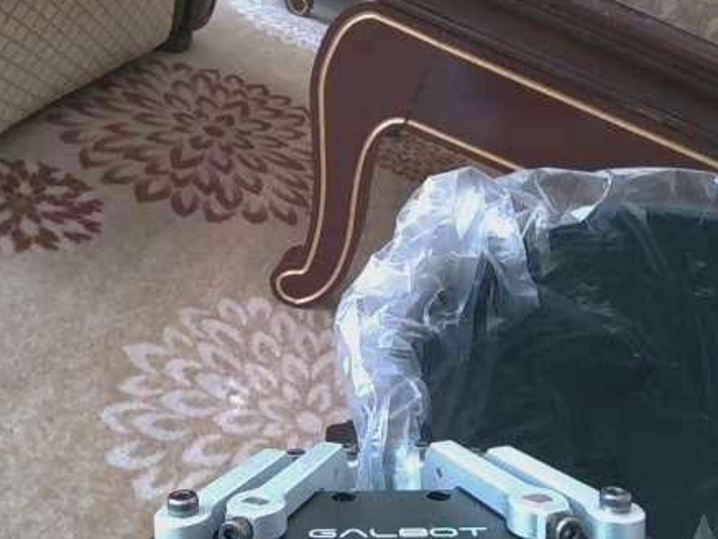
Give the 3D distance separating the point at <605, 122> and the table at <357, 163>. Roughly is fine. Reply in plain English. ~28 cm
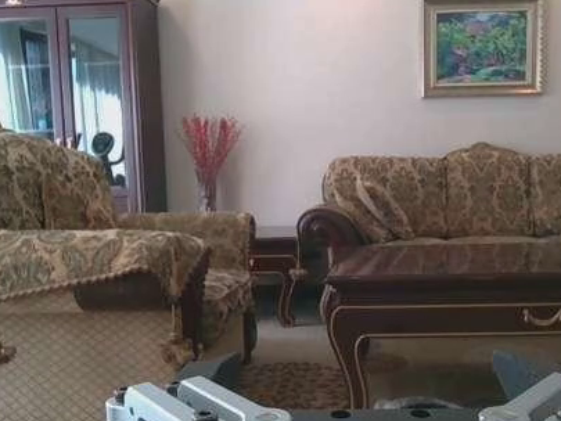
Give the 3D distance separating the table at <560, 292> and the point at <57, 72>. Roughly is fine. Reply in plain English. ~317 cm
